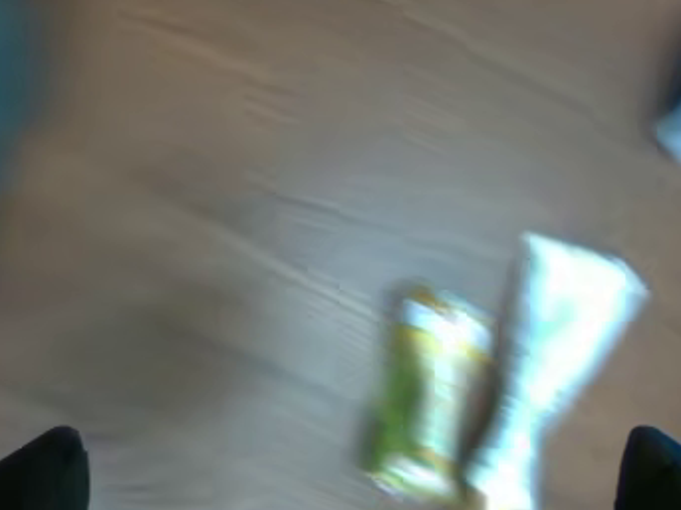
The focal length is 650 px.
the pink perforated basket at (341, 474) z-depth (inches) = No pink perforated basket in view
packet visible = Yes
